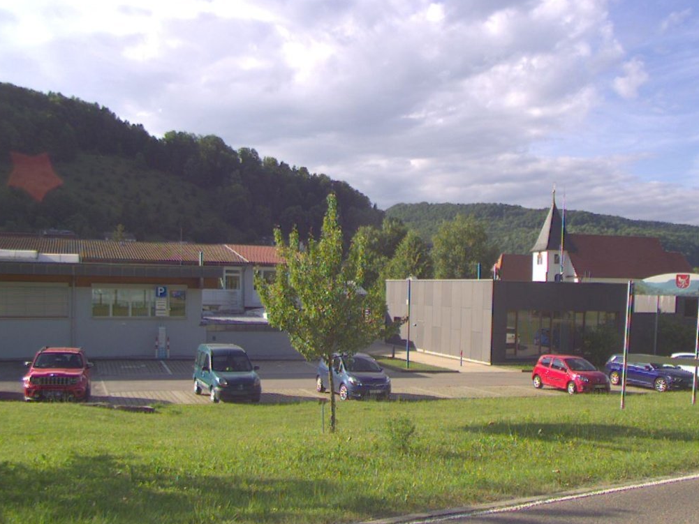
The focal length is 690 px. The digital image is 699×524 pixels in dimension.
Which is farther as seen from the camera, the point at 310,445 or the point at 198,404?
the point at 198,404

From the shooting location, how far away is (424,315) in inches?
1924

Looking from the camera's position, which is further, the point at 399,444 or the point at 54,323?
the point at 54,323

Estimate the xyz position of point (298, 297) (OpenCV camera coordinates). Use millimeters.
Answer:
(-923, 617, 12336)

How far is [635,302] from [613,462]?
46.2 metres

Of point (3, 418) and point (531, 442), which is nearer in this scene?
point (531, 442)

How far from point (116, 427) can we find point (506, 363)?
29.6m

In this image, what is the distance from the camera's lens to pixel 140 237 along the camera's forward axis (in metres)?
61.4

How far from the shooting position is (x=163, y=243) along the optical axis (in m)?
59.1

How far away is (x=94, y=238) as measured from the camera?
5815cm

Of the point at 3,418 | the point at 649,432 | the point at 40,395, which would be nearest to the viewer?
the point at 649,432

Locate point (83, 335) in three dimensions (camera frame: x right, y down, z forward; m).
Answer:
(-13.82, 3.68, 35.13)

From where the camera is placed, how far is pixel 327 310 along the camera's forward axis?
507 inches

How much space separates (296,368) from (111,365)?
8.76 meters

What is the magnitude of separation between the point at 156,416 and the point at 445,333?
31511 millimetres

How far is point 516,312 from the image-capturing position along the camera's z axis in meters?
43.2

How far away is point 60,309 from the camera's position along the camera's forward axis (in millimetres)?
34724

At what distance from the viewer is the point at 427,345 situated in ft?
159

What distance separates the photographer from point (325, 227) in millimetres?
13500

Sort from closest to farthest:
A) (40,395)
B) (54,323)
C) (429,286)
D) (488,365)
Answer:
1. (40,395)
2. (54,323)
3. (488,365)
4. (429,286)

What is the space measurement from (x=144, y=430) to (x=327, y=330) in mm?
3926

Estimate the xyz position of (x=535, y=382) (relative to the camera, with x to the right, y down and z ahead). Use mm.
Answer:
(8175, 5119, 30278)

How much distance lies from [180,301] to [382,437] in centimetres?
3351
